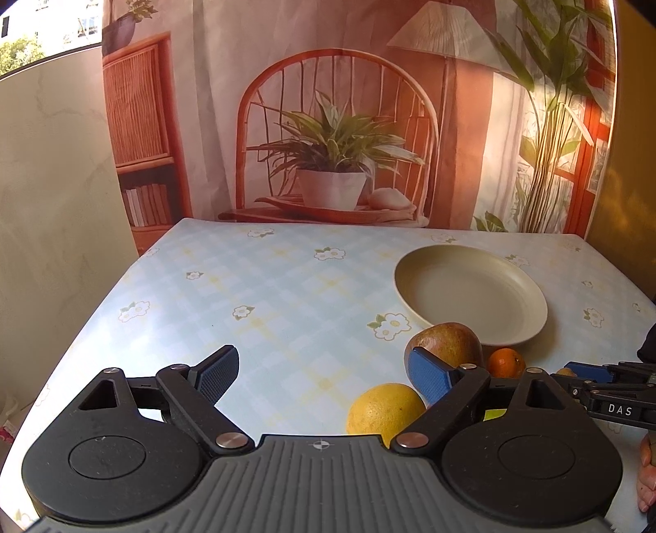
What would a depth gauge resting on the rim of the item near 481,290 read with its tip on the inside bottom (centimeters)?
Approx. 2 cm
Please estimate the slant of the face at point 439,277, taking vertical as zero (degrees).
Approx. 86°
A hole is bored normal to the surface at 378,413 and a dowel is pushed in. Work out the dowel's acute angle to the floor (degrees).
Approx. 80°
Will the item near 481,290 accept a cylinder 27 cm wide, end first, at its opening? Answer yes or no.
No
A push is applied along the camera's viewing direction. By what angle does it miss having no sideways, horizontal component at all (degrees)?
Approx. 58°
